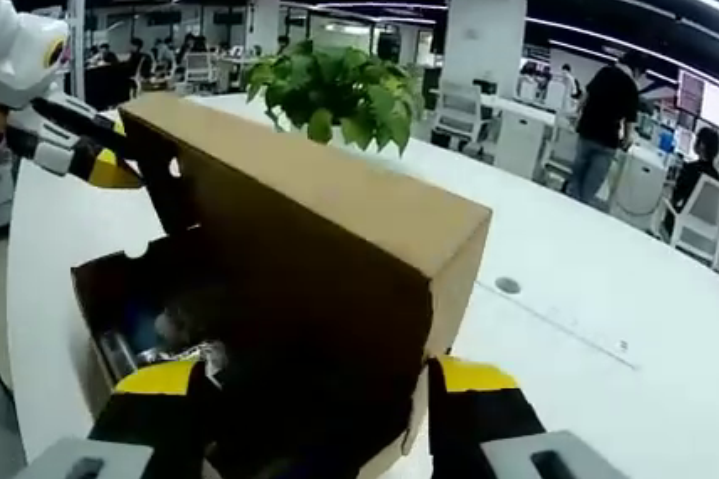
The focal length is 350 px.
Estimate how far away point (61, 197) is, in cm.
61.0
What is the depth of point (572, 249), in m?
0.557
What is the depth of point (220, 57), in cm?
565.2
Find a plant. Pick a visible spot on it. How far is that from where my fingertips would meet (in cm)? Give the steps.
Where the fingertips would meet: pixel (343, 351), depth ≈ 12.8 cm
Plant: pixel (351, 91), depth ≈ 63.6 cm
Forward = object depth - fingertip depth = 63.6 - 12.8 = 50.8 cm
Right of the fingertips ≈ 6.0 cm
Down from the fingertips ≈ -27.2 cm
Distance = sqrt(forward^2 + right^2 + down^2) = sqrt(50.8^2 + 6.0^2 + (-27.2)^2) = 57.9 cm
